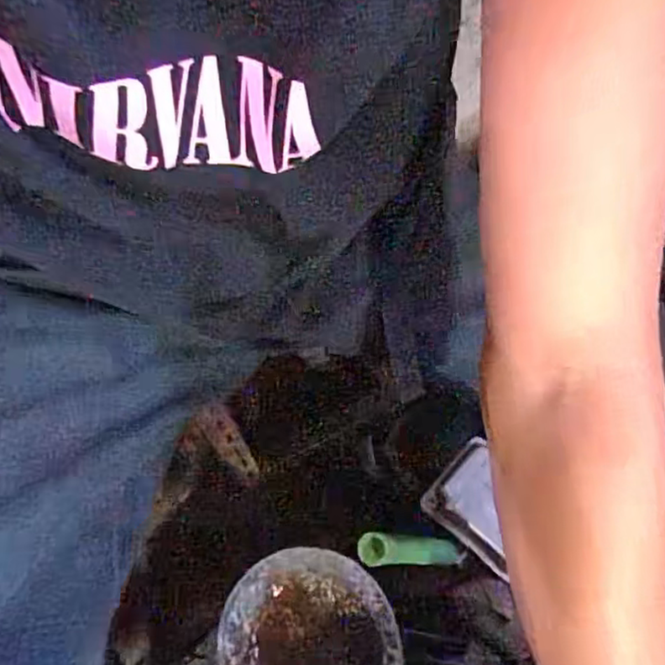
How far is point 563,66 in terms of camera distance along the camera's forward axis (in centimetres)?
24.2

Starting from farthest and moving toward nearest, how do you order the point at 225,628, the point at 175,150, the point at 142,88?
the point at 225,628 > the point at 175,150 > the point at 142,88

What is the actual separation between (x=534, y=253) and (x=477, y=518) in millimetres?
253

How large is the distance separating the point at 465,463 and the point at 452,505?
0.032 metres

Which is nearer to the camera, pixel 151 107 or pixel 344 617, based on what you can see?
pixel 151 107

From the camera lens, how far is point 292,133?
28.9 centimetres

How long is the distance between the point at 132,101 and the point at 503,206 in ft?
0.538

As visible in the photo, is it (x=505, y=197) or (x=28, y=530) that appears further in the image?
(x=28, y=530)

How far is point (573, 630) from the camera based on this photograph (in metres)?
0.275

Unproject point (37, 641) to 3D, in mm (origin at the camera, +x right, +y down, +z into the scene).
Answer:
(-206, 216, 439)

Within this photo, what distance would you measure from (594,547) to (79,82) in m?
0.286

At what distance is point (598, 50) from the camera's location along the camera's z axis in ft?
0.760

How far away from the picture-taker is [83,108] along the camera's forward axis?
25.8 cm

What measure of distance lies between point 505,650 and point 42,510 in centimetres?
34.6

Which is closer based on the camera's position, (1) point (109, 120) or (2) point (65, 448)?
(1) point (109, 120)

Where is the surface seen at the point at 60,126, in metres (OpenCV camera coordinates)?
(-0.120, -0.091, 0.277)

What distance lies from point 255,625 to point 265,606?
0.046ft

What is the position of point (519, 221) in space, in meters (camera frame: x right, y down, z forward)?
(0.079, -0.047, 0.267)

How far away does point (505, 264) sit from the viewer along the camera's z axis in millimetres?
275

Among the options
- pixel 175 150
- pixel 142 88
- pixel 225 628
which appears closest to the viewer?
pixel 142 88

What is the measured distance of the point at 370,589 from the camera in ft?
1.379

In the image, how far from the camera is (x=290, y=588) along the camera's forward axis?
448 millimetres

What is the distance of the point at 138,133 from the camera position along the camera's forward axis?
0.279m
